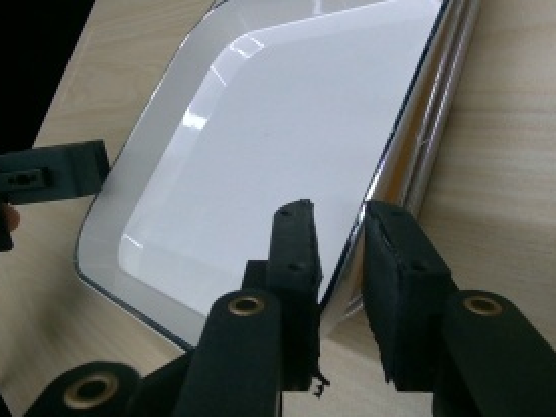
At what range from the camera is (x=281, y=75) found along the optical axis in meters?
0.207

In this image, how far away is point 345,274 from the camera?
0.095m

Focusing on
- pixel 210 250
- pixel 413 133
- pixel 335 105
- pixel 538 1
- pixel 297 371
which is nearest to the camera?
pixel 297 371

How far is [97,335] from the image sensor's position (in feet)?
0.842

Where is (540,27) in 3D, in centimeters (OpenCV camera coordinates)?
(8.3, -5.8, 13.4)

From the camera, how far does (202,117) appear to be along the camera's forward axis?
0.789 ft

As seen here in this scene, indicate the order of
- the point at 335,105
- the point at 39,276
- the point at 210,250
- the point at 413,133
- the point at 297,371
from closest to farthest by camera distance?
the point at 297,371
the point at 413,133
the point at 335,105
the point at 210,250
the point at 39,276

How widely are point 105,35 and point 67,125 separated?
0.094m

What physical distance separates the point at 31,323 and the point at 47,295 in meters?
0.025

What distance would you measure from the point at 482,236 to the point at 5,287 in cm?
39.6

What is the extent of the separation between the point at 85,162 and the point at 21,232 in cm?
24.9

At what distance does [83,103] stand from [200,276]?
27.0cm

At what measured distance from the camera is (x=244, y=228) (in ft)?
0.627

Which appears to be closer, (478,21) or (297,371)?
(297,371)

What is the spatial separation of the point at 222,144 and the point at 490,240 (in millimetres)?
137

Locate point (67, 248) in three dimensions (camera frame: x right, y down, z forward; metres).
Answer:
(-0.152, 0.029, 0.324)

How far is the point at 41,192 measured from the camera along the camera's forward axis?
19.8cm

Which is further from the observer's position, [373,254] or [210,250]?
[210,250]

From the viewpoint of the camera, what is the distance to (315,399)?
0.483ft

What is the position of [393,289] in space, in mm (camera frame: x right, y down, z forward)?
(20, 14, 73)

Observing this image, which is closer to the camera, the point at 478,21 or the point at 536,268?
the point at 536,268

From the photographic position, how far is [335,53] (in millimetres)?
186

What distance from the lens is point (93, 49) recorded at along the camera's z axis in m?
0.428
